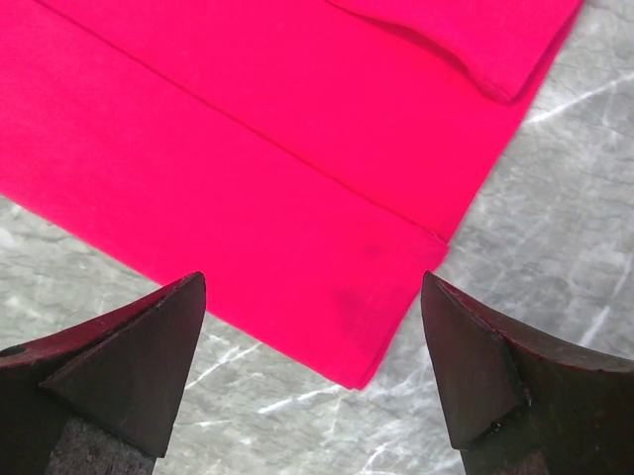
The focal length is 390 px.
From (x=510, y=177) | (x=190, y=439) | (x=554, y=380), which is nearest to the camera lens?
(x=554, y=380)

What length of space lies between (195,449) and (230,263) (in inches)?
5.79

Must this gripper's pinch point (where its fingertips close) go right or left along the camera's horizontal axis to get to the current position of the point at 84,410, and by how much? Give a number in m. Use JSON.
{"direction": "left", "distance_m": 0.042}

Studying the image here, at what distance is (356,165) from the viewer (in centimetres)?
21.5

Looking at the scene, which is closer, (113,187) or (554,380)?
(554,380)

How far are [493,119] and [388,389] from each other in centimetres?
17.5

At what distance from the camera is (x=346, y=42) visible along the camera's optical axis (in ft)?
0.662

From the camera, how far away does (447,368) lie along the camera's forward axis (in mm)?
117

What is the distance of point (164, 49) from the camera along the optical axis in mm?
208

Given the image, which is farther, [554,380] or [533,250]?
[533,250]

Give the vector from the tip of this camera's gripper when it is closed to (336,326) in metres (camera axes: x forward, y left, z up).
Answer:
(0.084, -0.012, -0.036)

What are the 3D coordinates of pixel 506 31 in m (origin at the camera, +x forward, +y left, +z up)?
(0.184, -0.087, 0.097)

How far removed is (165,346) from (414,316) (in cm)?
16.2

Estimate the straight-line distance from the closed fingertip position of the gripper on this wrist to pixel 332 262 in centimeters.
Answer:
7.8

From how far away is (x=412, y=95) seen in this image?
0.205 metres

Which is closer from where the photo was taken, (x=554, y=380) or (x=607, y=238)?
(x=554, y=380)

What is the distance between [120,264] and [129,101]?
100mm

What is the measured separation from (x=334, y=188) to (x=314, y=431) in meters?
0.167

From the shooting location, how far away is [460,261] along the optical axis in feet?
0.750

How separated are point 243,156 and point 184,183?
38 millimetres

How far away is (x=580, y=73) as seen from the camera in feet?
0.657

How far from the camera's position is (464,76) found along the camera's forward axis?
0.201 m

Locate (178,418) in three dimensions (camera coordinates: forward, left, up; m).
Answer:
(0.268, 0.101, -0.127)

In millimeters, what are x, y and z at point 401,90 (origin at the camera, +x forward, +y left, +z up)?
(205, -41, 77)

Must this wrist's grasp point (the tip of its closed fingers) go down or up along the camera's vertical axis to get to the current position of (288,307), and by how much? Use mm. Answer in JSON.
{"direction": "down", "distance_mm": 24}

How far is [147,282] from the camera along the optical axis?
0.805ft

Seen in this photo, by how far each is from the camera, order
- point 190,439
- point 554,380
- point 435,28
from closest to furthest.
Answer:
point 554,380 < point 435,28 < point 190,439
